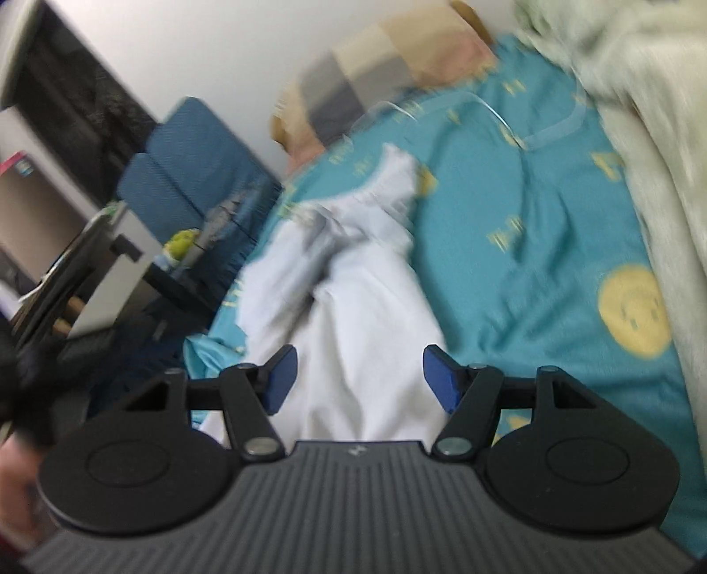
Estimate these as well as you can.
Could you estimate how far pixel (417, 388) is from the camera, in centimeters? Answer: It's about 20.4 cm away.
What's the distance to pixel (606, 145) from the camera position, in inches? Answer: I'd say 10.4 in.
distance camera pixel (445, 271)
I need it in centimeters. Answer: I'd estimate 31.0 cm.
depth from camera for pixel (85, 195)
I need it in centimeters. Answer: Estimated at 152.5 cm.
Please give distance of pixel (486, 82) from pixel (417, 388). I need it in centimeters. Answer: roughly 65.8 cm
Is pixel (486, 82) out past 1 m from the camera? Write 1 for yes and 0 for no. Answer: 0
